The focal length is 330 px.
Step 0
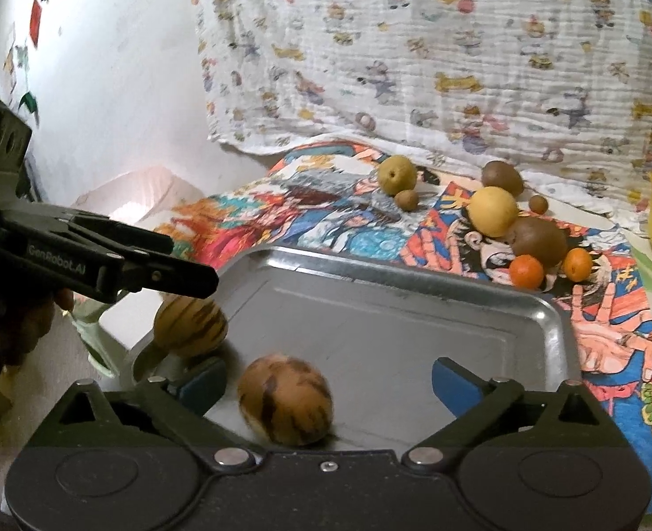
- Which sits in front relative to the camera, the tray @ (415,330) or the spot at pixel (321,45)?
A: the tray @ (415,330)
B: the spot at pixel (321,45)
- A: the tray @ (415,330)
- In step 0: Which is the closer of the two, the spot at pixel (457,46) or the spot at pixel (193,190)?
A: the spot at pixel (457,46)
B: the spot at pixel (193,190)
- A: the spot at pixel (457,46)
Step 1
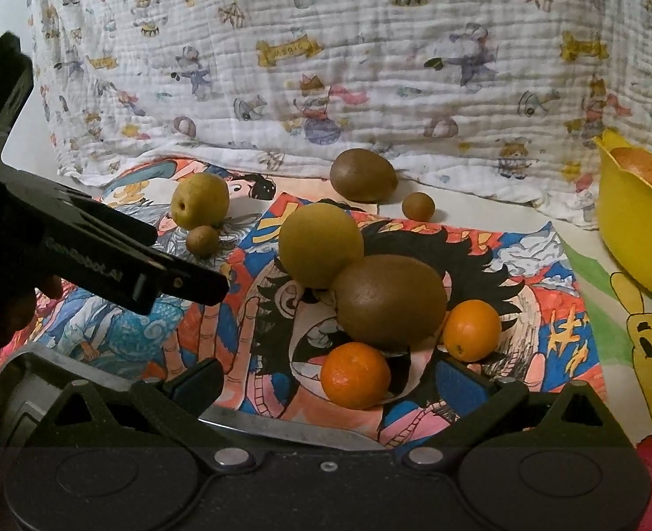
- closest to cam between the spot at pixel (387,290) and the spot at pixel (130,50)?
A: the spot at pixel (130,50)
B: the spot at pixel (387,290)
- B: the spot at pixel (387,290)
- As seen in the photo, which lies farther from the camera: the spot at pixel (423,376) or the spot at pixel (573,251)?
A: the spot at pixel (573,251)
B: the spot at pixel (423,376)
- A: the spot at pixel (573,251)
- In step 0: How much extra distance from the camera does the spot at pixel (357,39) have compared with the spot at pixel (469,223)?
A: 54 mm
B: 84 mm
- B: 84 mm
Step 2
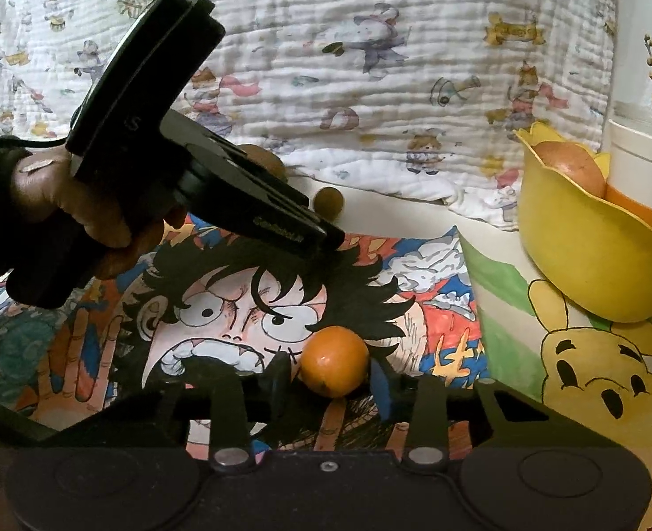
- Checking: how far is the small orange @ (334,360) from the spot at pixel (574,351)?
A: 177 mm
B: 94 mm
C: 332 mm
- A: 177 mm
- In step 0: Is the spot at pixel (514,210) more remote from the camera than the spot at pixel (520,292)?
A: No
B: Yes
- B: Yes
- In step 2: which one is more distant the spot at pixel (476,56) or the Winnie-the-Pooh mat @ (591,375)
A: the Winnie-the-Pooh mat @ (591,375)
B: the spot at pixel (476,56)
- B: the spot at pixel (476,56)
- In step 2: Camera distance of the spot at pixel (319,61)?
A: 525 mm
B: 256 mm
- B: 256 mm
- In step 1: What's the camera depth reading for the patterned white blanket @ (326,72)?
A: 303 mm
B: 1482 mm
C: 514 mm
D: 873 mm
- A: 303 mm
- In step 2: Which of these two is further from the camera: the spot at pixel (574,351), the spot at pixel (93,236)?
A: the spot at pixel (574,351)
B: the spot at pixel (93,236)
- A: the spot at pixel (574,351)
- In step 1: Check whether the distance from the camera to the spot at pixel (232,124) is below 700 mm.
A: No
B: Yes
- B: Yes
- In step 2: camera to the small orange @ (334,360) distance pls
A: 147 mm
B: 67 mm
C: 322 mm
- A: 147 mm
